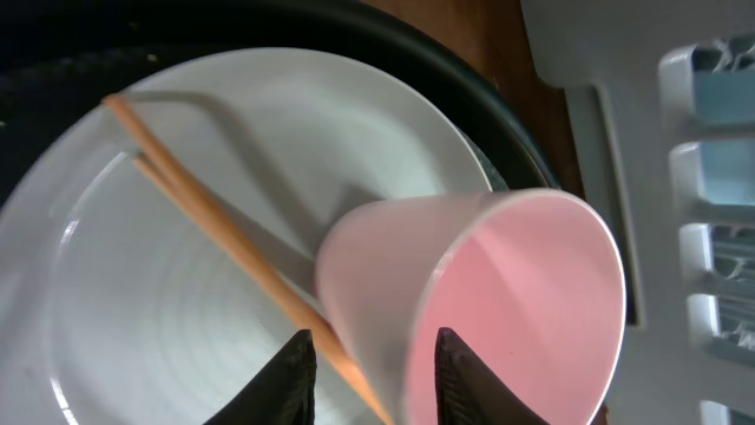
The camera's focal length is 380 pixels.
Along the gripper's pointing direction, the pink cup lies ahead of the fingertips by 1.6 inches.
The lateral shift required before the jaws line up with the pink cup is 1.6 inches right.
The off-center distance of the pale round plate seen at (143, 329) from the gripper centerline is 3.2 inches left.
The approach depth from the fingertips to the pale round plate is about 1.1 inches.
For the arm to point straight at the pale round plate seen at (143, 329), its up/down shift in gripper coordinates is 0.8 inches down.
